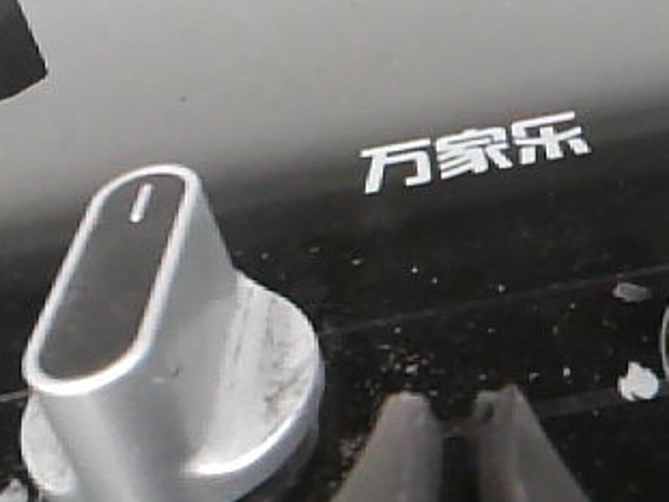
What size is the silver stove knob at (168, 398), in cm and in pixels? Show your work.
Actual size ≈ 3.8 cm
Edges: (64, 263), (243, 495)
Size in pixels = √((243 - 64)² + (495 - 263)²) = 293 px
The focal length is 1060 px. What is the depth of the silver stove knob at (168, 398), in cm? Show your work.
Depth = focal length × actual size / size in pixels = 1060 × 3.8 / 293 = 13.7 cm
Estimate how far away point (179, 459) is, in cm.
13.3
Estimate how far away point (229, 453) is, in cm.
13.7
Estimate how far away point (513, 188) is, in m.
0.208
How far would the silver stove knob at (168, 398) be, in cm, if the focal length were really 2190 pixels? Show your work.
Depth = focal length × actual size / size in pixels = 2190 × 3.8 / 293 = 28.4 cm
